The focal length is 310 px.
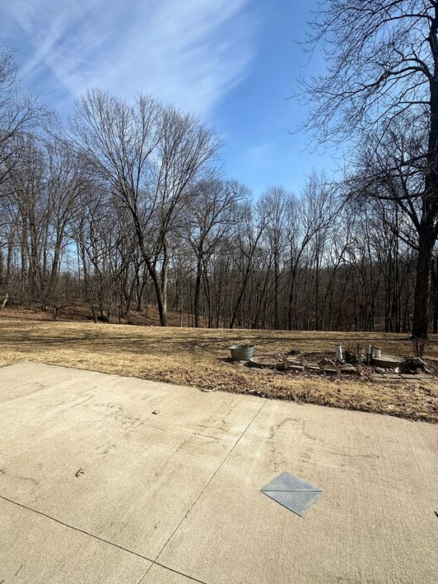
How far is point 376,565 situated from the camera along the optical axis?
54.9 inches

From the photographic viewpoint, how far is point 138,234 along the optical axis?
587 inches

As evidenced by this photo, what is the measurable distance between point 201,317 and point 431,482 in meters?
34.8

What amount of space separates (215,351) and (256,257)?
2088cm

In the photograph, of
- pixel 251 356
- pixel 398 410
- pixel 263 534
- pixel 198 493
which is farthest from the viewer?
pixel 251 356

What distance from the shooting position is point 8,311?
18490mm

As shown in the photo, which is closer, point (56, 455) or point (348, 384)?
point (56, 455)

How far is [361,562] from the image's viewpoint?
4.63 feet

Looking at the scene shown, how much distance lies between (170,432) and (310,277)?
28.0 metres

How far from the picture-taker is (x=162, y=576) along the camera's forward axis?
1.34 metres

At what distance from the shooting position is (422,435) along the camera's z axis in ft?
8.72

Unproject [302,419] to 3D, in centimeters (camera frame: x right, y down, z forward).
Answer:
(82, 126, 299)

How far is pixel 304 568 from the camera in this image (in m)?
1.37

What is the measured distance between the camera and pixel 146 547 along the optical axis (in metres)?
1.49

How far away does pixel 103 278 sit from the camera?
2031 cm

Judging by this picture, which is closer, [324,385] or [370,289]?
[324,385]

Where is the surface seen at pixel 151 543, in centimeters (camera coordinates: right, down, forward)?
(-35, 130, 152)

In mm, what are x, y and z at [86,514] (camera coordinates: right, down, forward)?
(-771, 1300, 1715)

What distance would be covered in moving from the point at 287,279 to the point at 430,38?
23.3 metres

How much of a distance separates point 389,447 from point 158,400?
229cm

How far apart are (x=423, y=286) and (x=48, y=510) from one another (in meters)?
9.01

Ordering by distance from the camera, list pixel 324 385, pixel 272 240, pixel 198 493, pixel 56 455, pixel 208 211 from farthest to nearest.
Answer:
1. pixel 272 240
2. pixel 208 211
3. pixel 324 385
4. pixel 56 455
5. pixel 198 493

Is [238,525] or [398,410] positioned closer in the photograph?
[238,525]
